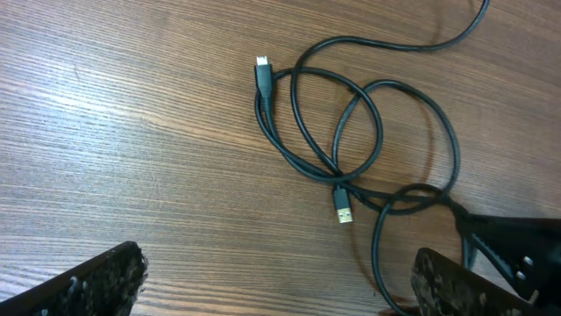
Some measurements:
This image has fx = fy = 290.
please estimate depth for the spot at x=476, y=284
approximately 6.8 centimetres
Depth to the spot at x=511, y=260, please.
approximately 25.6 centimetres
Distance of the spot at x=242, y=301 from camera < 50 centimetres?
yep
